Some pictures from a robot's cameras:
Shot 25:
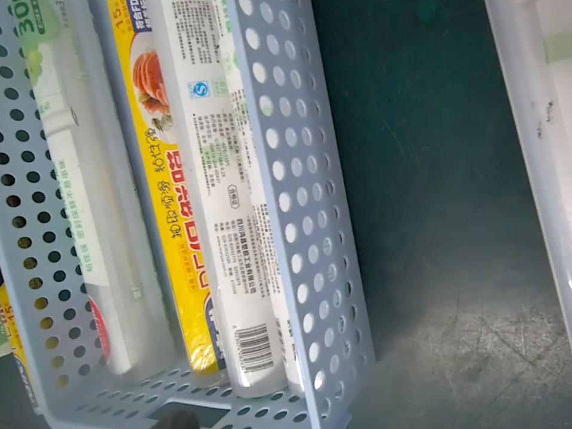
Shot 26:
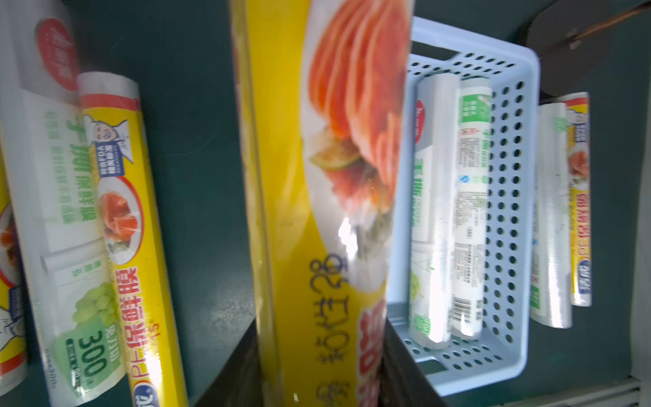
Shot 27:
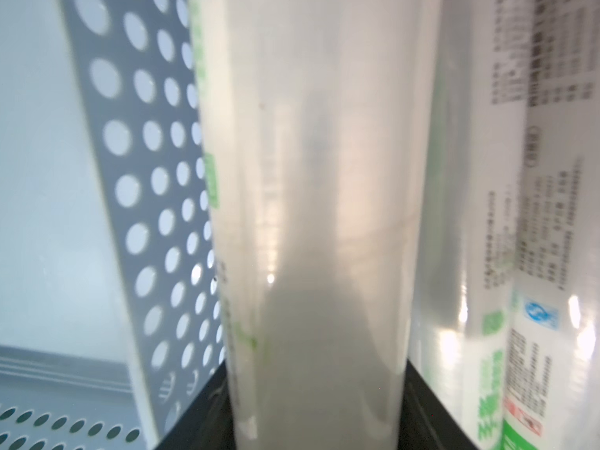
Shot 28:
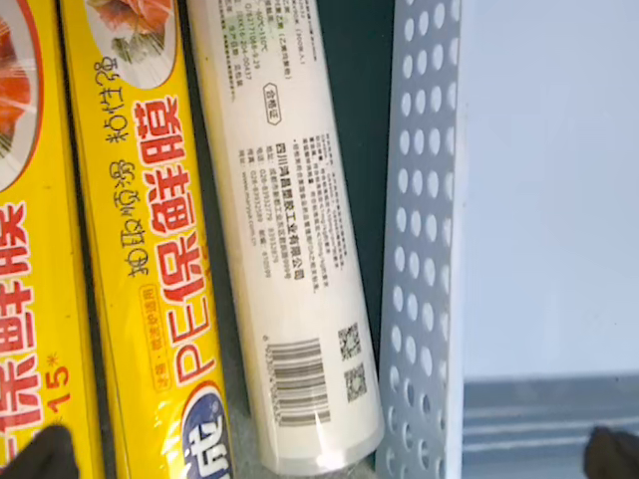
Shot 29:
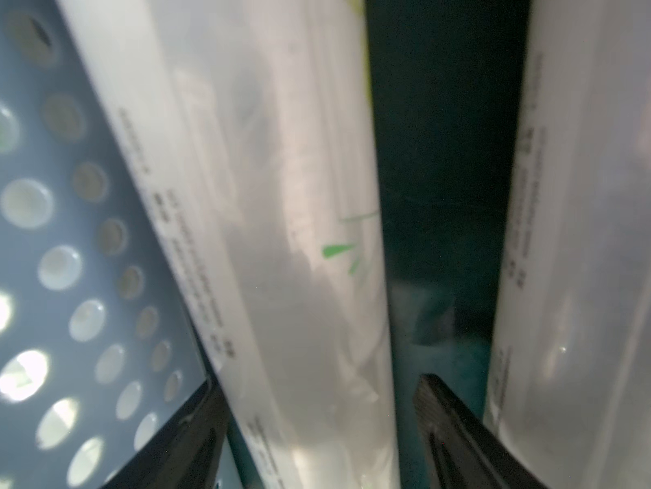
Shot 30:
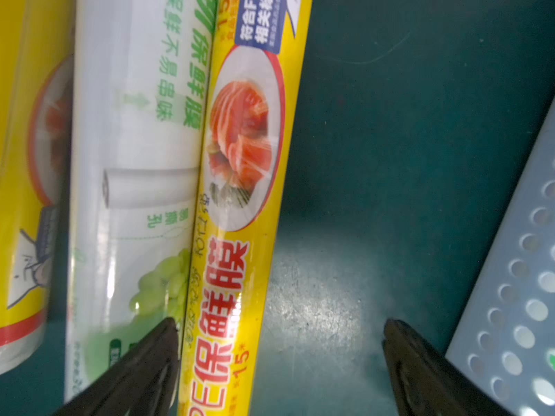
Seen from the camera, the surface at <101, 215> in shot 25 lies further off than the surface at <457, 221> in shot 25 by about 123 mm.
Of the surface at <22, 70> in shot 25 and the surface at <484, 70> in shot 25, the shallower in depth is the surface at <484, 70> in shot 25.
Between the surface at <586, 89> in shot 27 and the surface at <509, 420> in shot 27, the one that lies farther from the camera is the surface at <509, 420> in shot 27.
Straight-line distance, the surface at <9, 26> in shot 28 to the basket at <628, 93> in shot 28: 271 mm.
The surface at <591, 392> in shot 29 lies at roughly 56 mm from the camera.
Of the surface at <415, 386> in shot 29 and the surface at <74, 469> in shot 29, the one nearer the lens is the surface at <74, 469> in shot 29.
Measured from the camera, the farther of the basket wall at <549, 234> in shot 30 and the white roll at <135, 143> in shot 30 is the basket wall.
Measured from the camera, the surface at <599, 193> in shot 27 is 79 mm away.
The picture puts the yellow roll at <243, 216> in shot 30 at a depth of 96 mm.
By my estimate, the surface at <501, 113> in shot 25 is 197 mm from the camera.
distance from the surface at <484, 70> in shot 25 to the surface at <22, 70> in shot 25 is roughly 341 mm
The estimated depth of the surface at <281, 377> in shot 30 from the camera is 154 mm.
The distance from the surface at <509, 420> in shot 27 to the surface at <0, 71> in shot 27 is 310 mm.
